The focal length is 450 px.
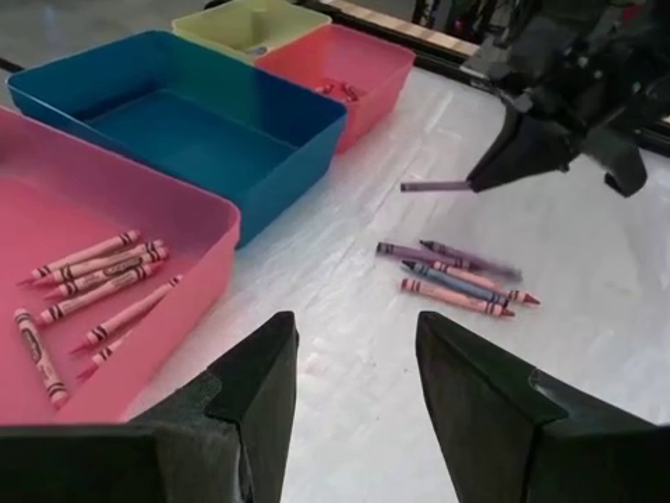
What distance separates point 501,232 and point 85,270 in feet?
1.239

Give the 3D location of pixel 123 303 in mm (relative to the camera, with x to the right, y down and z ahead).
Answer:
(-150, 37, 312)

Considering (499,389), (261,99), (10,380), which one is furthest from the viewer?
(261,99)

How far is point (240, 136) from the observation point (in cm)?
50.4

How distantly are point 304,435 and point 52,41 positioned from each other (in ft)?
7.386

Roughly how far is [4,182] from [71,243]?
0.105 meters

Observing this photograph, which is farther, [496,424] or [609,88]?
[609,88]

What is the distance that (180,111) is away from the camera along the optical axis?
52.0 cm

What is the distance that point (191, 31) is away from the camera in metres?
0.591

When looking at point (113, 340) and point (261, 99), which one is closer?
point (113, 340)

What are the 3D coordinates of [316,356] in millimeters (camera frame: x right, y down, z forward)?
(-14, 74, 315)

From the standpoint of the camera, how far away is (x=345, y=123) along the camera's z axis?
19.52 inches

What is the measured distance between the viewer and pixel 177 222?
1.135 feet

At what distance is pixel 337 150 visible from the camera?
1.659 feet

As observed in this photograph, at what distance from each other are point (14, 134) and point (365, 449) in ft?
1.239

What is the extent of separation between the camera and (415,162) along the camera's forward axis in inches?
20.88

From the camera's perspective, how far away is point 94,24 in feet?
6.896

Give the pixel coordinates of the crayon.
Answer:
(434,185)
